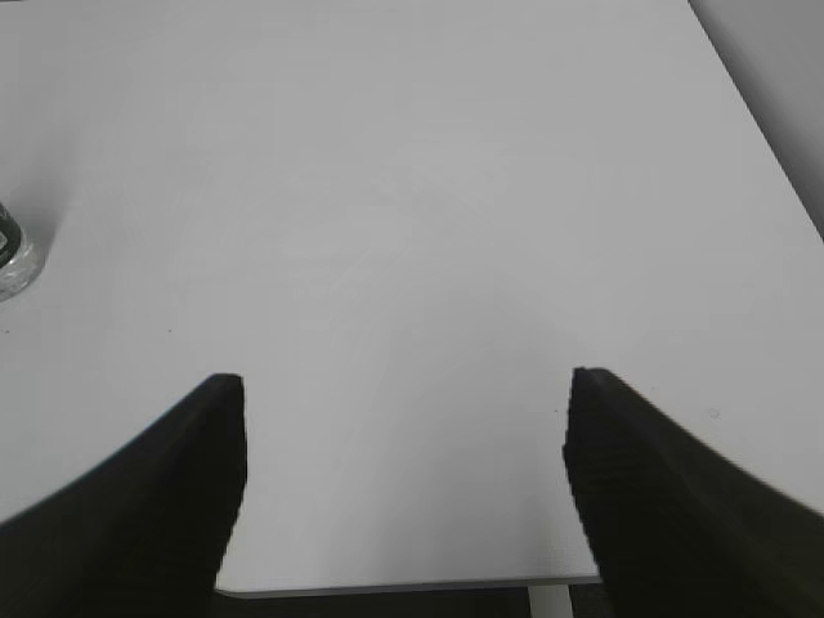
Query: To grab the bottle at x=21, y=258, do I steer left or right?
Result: Left.
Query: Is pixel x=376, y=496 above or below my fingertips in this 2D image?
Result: Below.
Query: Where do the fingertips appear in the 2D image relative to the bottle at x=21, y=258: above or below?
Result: Below.
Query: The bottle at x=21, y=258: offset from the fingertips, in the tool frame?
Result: Left by 25.4 centimetres; down by 8.7 centimetres; forward by 30.4 centimetres.
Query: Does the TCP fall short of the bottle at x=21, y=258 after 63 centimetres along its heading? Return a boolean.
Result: False
